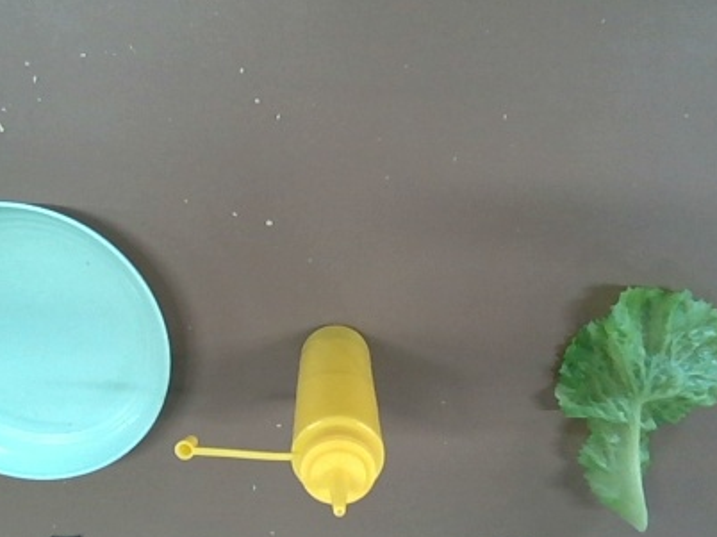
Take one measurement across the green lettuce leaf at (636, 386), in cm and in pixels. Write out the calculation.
Physical size ~ 14.5 cm
Opposite edges: (584, 475), (691, 294)
Size in the image = sqrt((691 - 584)**2 + (475 - 294)**2) = 210 px
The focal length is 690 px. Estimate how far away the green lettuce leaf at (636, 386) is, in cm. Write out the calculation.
Distance from the camera = focal length * physical size / size in the image = 690 * 14.5 / 210 = 47.6 cm
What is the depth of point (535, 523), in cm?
52.5
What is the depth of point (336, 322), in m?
0.472
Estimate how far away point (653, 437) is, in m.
0.499
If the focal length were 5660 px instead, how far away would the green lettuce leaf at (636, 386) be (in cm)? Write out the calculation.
Distance from the camera = focal length * physical size / size in the image = 5660 * 14.5 / 210 = 390.8 cm
